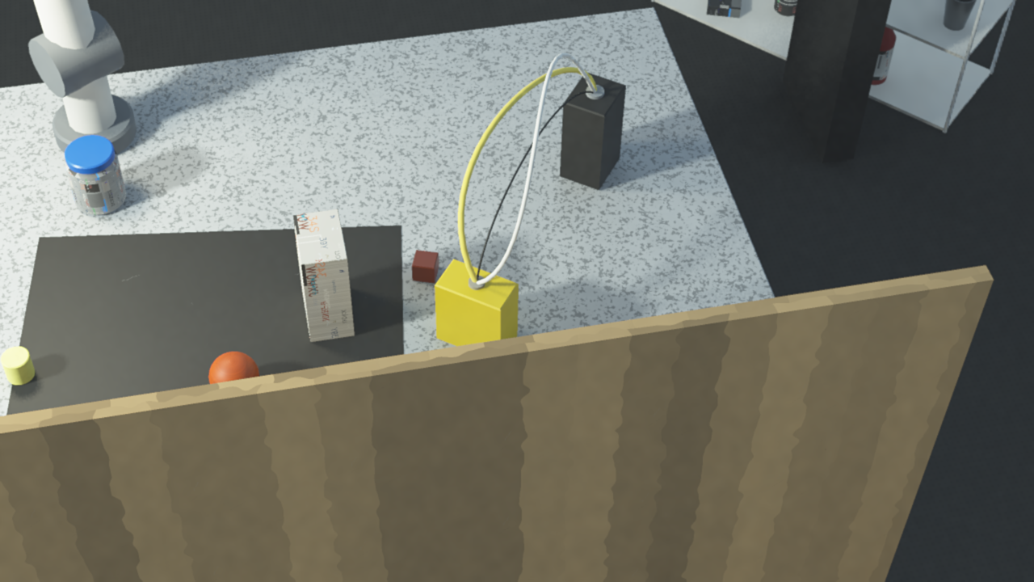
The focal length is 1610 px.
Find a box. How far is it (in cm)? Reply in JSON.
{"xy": [324, 275], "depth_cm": 214.2}
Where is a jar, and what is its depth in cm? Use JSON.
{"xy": [94, 175], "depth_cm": 233.1}
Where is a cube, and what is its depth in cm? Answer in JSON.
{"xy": [425, 266], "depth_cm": 229.3}
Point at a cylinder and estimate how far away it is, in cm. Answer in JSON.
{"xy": [18, 365], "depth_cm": 215.4}
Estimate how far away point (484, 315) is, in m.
2.158
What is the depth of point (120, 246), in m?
2.353
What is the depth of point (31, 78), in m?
3.841
